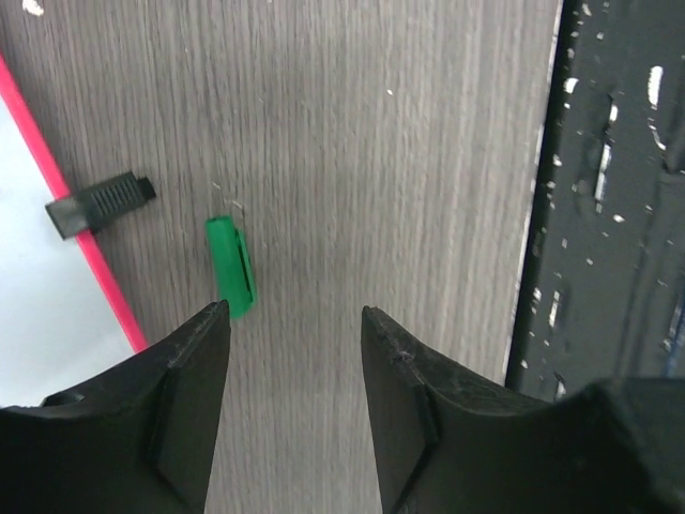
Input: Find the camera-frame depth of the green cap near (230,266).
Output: 18.4 cm.
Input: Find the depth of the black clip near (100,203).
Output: 15.2 cm.
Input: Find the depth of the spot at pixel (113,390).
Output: 7.7 cm.
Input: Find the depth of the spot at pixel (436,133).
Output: 18.0 cm.
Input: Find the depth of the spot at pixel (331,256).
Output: 19.2 cm.
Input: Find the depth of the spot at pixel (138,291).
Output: 19.4 cm.
